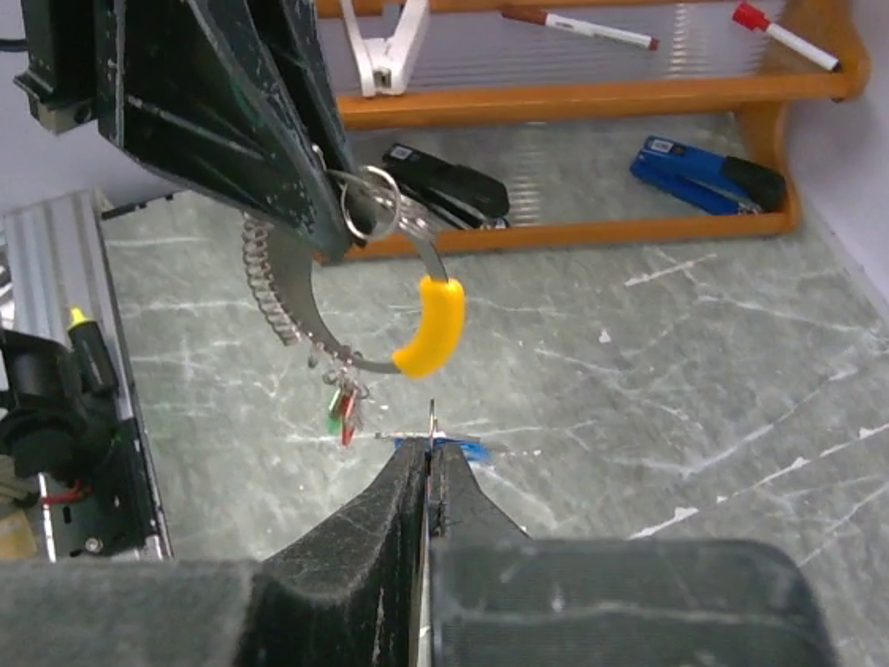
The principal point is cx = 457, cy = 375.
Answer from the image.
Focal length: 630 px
What is the position of the blue stapler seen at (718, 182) expressed in the camera frame? Axes: x forward, y right, z down. Answer in cm. -> (63.4, 26.8, -19.7)
